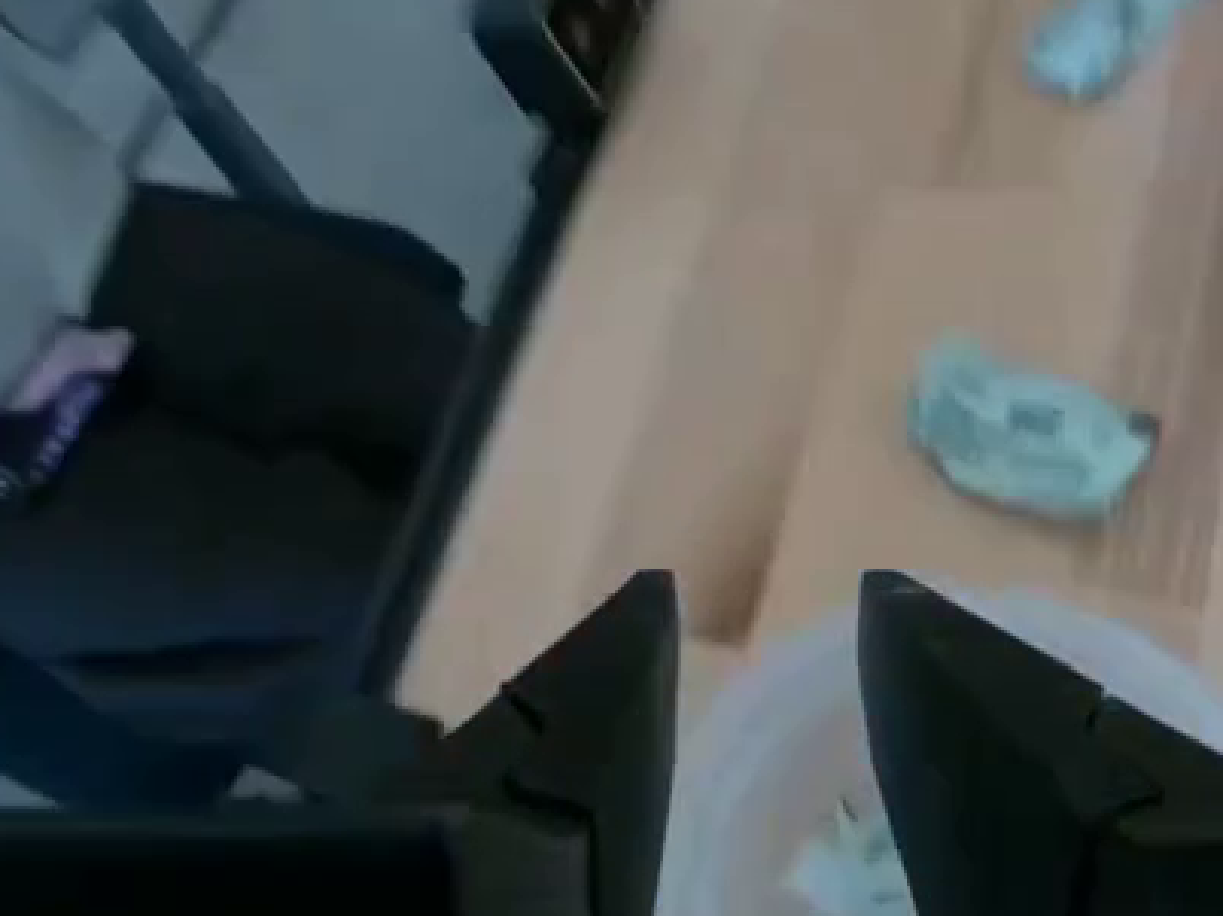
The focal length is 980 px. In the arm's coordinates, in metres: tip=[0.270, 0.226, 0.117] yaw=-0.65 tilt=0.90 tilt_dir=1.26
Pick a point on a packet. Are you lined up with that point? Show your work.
Packet: at (862, 877)
Going straight down, the gripper lands at: (939, 764)
Error right in the image ≈ -0.018 m
Error up in the image ≈ -0.021 m
Image right, in the arm's axes = (cos(yaw), sin(yaw)) = (cos(-0.65), sin(-0.65)) = (0.796, -0.605)
Image up, in the arm's axes = (-sin(yaw), cos(yaw)) = (0.605, 0.796)
Move = error right * image right + error up * image up = -0.018 * (0.796, -0.605) + (-0.021) * (0.605, 0.796) = (-0.027, -0.006) m
New position = tip + move = (0.270, 0.226) + (-0.027, -0.006) = (0.243, 0.220) m
Distance to move = sqrt((-0.027)^2 + (-0.006)^2) = 0.028 m
Lined up (within 0.02 m)? 0.028 >= 0.02, so no
